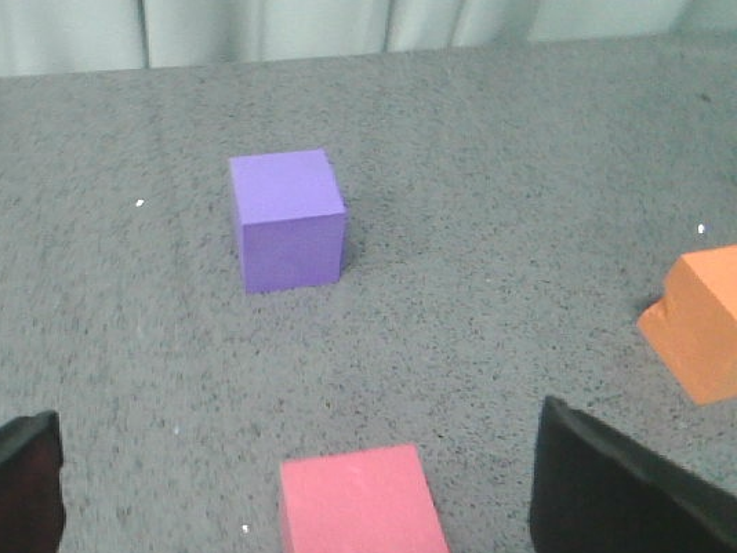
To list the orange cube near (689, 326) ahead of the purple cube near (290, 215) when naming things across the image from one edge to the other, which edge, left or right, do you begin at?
right
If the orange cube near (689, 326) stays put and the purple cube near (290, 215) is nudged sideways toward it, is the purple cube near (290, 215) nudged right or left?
right
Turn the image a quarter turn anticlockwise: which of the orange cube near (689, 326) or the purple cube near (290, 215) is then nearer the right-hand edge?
the orange cube
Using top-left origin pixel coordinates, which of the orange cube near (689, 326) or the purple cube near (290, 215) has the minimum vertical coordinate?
the purple cube
